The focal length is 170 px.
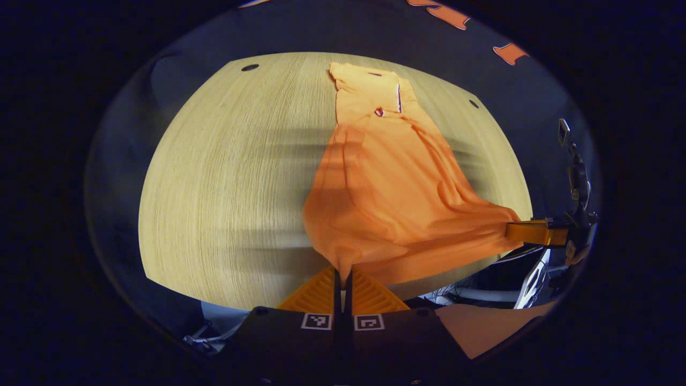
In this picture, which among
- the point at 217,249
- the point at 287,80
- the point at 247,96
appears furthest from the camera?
the point at 287,80

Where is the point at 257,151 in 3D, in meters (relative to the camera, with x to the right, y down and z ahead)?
(-0.136, -0.082, 0.240)

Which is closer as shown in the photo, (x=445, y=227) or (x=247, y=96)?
(x=445, y=227)

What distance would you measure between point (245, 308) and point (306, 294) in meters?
0.163

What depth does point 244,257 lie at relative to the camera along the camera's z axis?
7.40 inches

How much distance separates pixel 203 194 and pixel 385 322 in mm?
283

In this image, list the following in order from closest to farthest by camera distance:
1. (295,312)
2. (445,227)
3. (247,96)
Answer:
1. (295,312)
2. (445,227)
3. (247,96)

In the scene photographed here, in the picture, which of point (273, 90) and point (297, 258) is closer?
point (297, 258)

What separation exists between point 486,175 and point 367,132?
0.325m

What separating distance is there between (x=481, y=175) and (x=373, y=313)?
0.412 m

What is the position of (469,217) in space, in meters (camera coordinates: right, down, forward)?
(0.223, 0.042, 0.242)

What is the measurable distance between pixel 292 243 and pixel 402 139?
0.884 feet

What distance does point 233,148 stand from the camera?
0.234 metres

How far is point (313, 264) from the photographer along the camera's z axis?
0.204 meters

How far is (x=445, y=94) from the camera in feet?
1.418

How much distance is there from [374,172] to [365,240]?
11.7 cm

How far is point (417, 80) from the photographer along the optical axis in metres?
0.427

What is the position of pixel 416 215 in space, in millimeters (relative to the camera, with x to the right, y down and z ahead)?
(110, 32, 241)

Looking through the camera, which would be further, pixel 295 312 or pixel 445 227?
pixel 445 227

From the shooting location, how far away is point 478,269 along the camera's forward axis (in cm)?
23.2

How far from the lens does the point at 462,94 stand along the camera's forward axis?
0.487m

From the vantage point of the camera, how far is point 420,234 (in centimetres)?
23.1

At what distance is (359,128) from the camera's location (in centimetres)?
27.9
